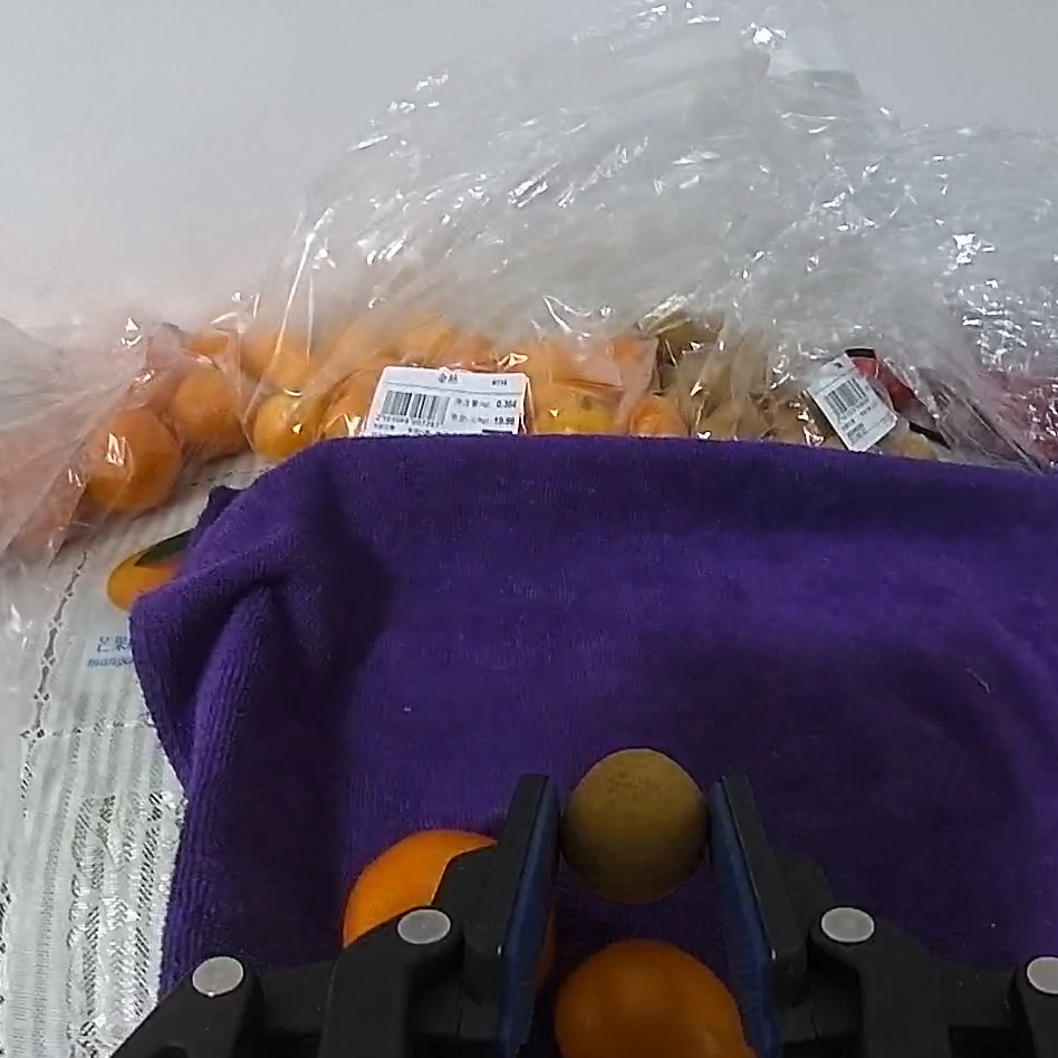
Which side of the image would the yellow-green fruit @ 633,821 move toward on its way to the purple towel @ 931,660, the left or the right?
right
If the robot picked up the yellow-green fruit @ 633,821 and carried it to the purple towel @ 931,660, would that object end up farther from the camera or closer to it than where it started?
farther
Compared with 6 cm, is the yellow-green fruit @ 633,821 narrower?
yes
Up or down: where is the yellow-green fruit @ 633,821 in the image relative to the purple towel @ 931,660?
down
